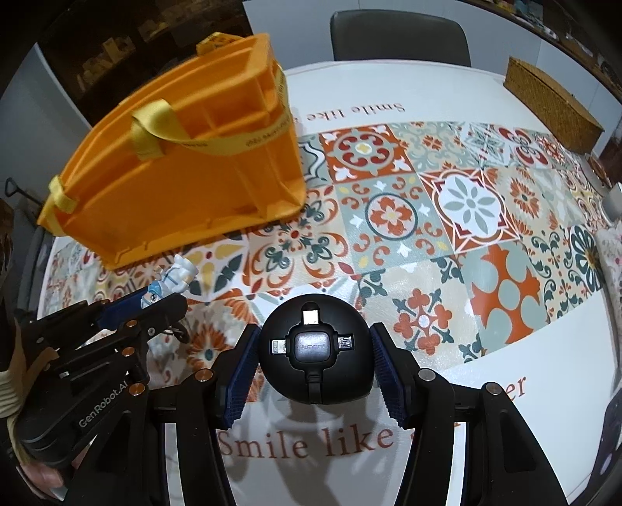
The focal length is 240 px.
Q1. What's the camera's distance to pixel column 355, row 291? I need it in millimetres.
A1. 190

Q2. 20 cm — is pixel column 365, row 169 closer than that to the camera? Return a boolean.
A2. False

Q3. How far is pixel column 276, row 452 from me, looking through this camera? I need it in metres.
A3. 0.148

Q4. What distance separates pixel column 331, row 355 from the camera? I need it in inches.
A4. 3.8

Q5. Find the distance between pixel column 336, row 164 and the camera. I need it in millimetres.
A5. 248

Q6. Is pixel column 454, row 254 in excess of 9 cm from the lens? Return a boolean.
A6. True

